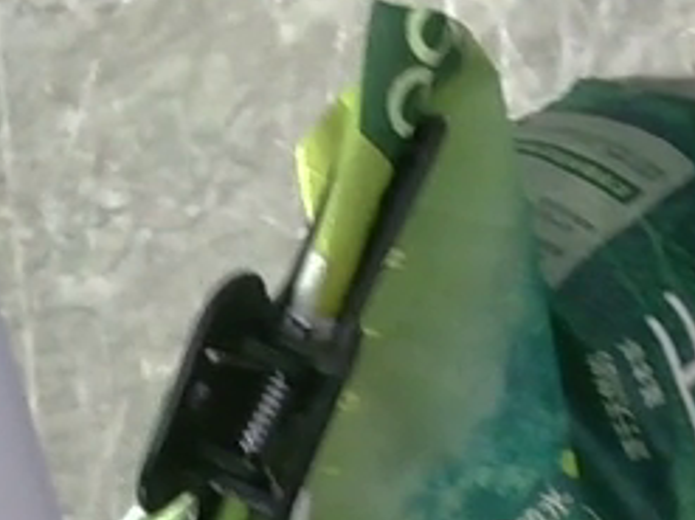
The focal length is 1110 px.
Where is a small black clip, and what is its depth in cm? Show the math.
Pixel: (265, 366)
Edge pixels: (183, 355), (331, 417)
Size in the image = √((331 - 183)² + (417 - 355)²) = 160 px
True size ≈ 2.4 cm
Distance = focal length × true size / size in the image = 1110 × 2.4 / 160 = 16.6 cm
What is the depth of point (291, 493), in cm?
16.5
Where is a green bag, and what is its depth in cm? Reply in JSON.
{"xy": [566, 378], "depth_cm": 21.2}
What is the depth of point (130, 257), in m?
0.493
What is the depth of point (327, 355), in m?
0.160
